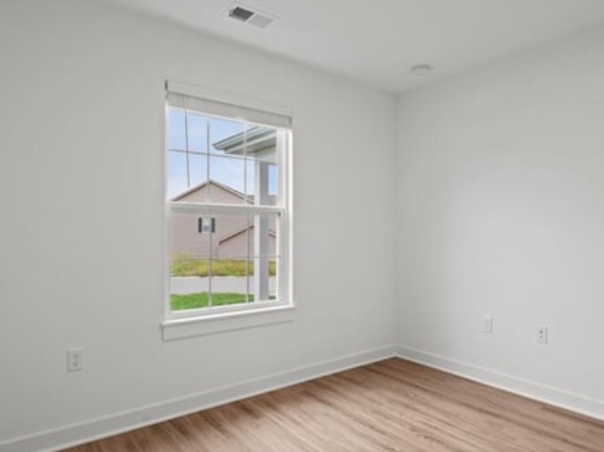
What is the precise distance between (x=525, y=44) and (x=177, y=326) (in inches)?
121

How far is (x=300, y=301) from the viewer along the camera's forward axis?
3470mm

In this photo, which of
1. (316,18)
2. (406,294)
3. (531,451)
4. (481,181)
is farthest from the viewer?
(406,294)

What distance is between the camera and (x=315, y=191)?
3.58 m

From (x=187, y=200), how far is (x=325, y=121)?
4.49 ft

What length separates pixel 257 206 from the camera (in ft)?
11.0

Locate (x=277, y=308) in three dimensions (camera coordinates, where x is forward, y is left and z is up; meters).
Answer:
(3.32, 0.18, -0.63)

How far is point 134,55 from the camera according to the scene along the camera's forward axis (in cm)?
271

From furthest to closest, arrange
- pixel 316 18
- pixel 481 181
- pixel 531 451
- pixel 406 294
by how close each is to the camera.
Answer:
pixel 406 294 → pixel 481 181 → pixel 316 18 → pixel 531 451

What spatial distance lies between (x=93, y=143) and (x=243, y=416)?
74.7 inches

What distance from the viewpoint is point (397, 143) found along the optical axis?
4.15m

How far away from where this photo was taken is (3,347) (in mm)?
2278

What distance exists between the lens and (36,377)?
2357 millimetres

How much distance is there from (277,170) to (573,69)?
7.21 feet

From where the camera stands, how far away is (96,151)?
257 cm

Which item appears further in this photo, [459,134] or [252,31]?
[459,134]

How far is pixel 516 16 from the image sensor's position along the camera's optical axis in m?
2.64

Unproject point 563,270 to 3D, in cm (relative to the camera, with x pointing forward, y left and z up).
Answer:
(291, -180, -31)

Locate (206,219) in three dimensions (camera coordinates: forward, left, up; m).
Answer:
(3.07, 0.66, 0.05)

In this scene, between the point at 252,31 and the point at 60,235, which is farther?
the point at 252,31

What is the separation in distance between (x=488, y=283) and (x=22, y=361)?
3102mm

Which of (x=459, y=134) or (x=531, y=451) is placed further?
(x=459, y=134)

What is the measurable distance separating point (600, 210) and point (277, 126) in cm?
229
